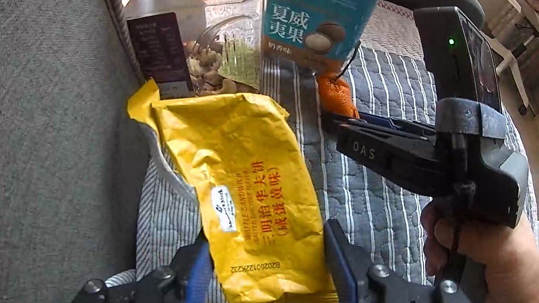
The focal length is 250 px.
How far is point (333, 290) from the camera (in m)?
0.107
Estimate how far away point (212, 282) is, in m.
0.169
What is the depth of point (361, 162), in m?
0.137
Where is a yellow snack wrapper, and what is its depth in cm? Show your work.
Pixel: (233, 146)
Endpoints: (201, 213), (304, 162)
Size in the image = √((304 - 201)² + (213 - 162)²) = 115 px
Physical size ≈ 5.4 cm
Distance = focal length · physical size / size in the image = 250 · 5.4 / 115 = 11.7 cm
